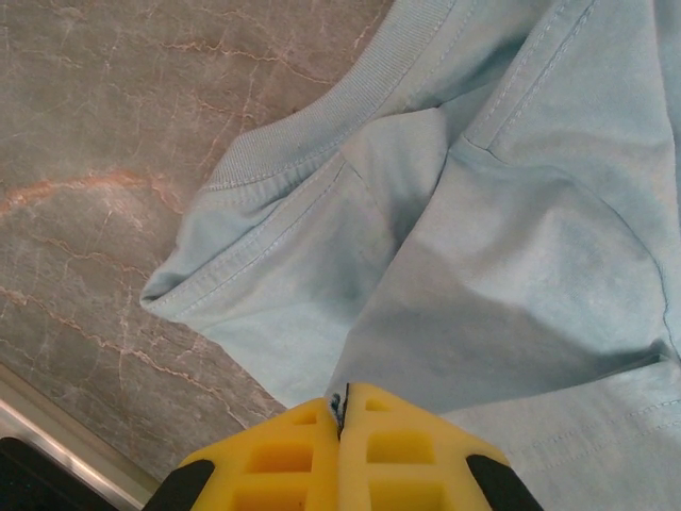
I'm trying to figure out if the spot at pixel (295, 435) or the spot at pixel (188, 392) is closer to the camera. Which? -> the spot at pixel (295, 435)
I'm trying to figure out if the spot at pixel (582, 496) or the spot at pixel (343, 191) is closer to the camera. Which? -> the spot at pixel (343, 191)
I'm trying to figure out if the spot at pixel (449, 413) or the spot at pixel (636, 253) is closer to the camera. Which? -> the spot at pixel (636, 253)
